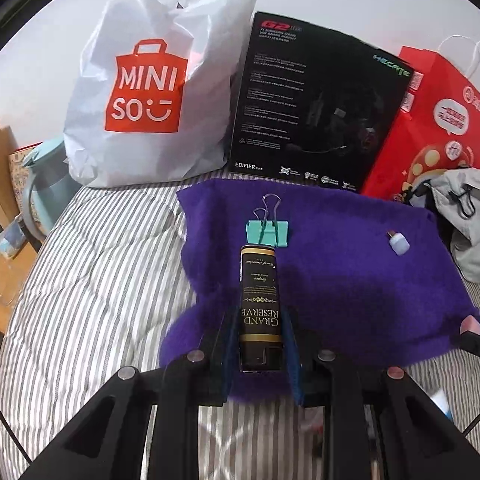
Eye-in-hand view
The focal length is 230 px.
**Question:** The black box: how wide?
**Answer:** Roughly 0.022 m

**Question:** How far into the scene is the clip, counting from the camera?
**Answer:** Roughly 0.232 m

**Question:** Measure the straight-line distance from the purple cloth at (356, 278) to the black box at (260, 305).
**Answer:** Roughly 0.153 m

